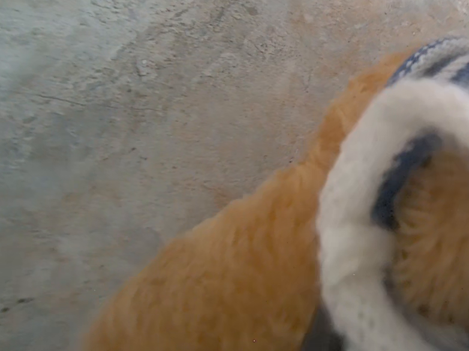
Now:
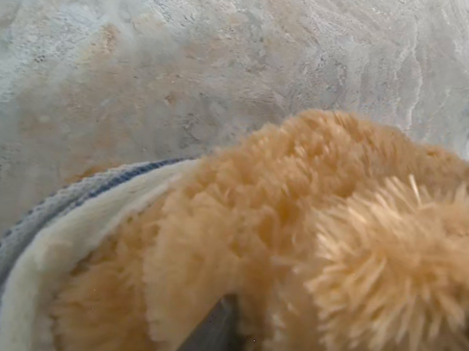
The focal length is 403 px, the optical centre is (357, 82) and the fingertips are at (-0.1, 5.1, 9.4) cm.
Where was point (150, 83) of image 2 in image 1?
[396, 26]
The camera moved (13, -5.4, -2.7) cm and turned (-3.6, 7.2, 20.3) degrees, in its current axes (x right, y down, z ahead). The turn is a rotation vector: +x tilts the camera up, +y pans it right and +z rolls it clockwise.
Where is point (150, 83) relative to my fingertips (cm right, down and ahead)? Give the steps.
Match in image 1: (396, 26)
Lens distortion: small
Without the rotation = (396, 26) rotated by (3.6, -7.2, -20.3) degrees = (320, -1)
Disparity in x = 320 - 150 = 170 px
Pixels from centre = 320 - 357 = -37 px
Depth = (focal length * move right - pixels from centre * move ahead) / disparity = (403 * 13 - (-37) * (-2.7)) / 170 = (5239 - 99.9) / 170 = 5139.1 / 170 = 30.2 cm
Right of the camera = (x - centre x) * depth / focal length = (150 - 357) * 30.2 / 403 = -15.5 cm
Down from the camera = (y - centre y) * depth / focal length = (83 - 82) * 30.2 / 403 = 0.1 cm
Offset = (right, down, depth) - fingertips = (-15.5, 0.1, 30.2) - (-0.1, 5.1, 9.4) = (-15.4, -5.0, 20.8) cm
Between the fingers? no
